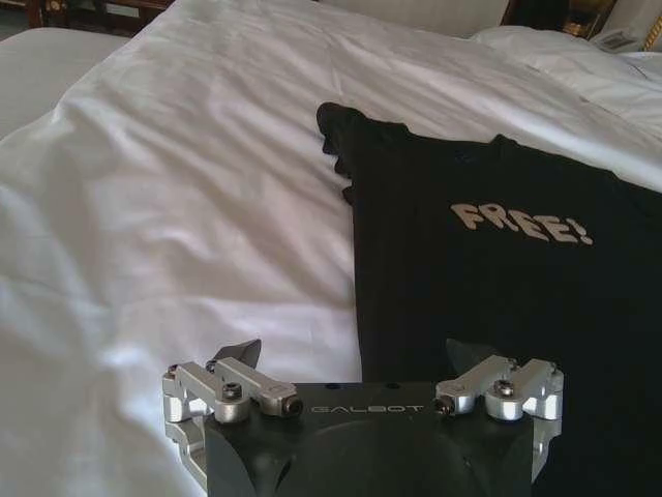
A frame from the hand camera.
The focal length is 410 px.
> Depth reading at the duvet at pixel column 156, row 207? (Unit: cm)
about 35.9 cm
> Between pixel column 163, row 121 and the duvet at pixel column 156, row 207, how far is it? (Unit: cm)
about 18.3 cm
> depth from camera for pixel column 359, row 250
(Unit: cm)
about 34.8 cm
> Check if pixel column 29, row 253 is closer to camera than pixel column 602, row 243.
yes
